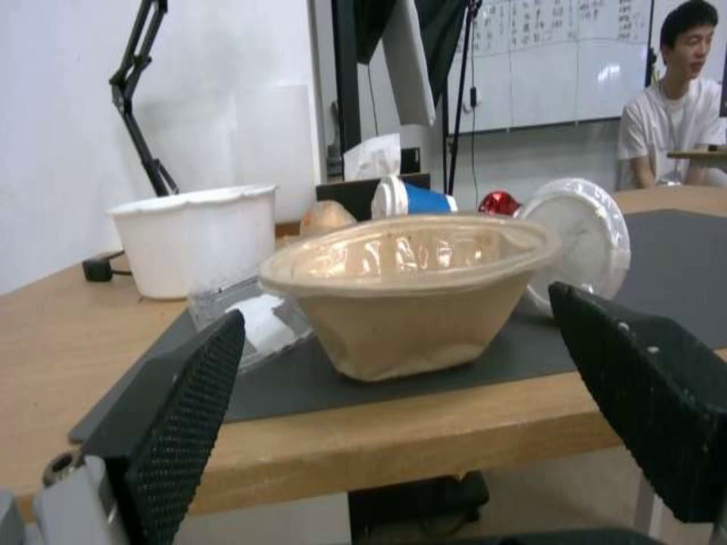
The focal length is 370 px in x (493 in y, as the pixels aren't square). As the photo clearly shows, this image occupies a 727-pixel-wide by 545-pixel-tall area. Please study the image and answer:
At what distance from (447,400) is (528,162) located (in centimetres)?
302.9

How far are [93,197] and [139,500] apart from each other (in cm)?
87.1

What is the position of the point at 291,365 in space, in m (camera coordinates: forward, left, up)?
(0.272, 0.055, -0.047)

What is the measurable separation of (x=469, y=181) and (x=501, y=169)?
0.851 feet

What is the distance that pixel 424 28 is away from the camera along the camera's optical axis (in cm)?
122.0

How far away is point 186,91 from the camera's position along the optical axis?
2.382 feet

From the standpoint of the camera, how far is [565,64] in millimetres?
2447

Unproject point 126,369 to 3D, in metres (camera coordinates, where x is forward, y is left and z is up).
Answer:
(0.295, 0.195, -0.054)

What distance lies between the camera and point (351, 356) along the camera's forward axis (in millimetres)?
225

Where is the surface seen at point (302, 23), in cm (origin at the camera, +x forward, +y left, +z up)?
(72.1, 12.8, 38.2)

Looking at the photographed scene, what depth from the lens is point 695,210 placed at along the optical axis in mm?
566

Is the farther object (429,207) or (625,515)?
(625,515)

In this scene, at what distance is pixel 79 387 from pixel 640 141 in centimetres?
226.0

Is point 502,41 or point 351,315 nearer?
point 351,315

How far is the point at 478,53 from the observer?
2394 mm

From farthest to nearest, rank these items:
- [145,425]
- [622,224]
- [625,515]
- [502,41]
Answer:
[502,41] > [625,515] > [622,224] > [145,425]

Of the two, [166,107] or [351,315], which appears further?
[166,107]

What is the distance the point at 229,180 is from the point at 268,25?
244mm

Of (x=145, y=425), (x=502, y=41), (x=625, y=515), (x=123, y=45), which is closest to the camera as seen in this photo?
(x=145, y=425)

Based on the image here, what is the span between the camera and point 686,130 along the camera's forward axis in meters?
1.750

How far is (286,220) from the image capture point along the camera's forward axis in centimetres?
76.4

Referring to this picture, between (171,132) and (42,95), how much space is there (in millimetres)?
243

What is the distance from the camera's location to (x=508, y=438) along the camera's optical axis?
195 mm
